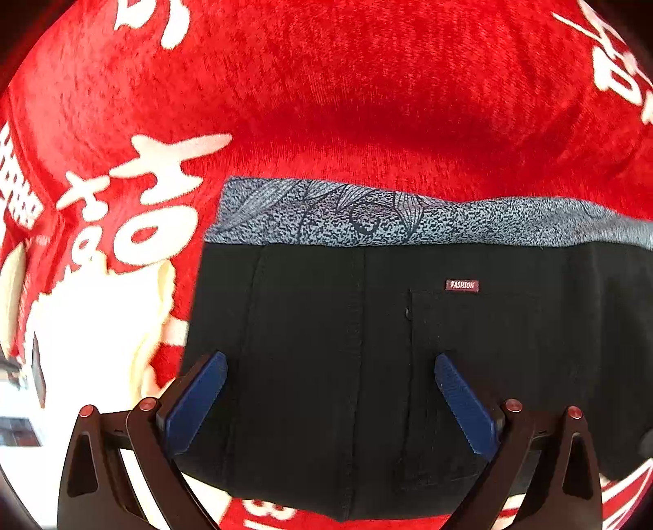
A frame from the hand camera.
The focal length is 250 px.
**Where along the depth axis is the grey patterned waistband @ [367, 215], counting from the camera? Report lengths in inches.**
5.0 inches

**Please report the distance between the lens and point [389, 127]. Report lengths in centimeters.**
16.9 centimeters

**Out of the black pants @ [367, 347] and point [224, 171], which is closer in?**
The black pants @ [367, 347]

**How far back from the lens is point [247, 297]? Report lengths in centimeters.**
12.9 centimeters

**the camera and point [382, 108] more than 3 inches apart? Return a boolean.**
True

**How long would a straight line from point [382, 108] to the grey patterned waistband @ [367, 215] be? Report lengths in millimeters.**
98 millimeters

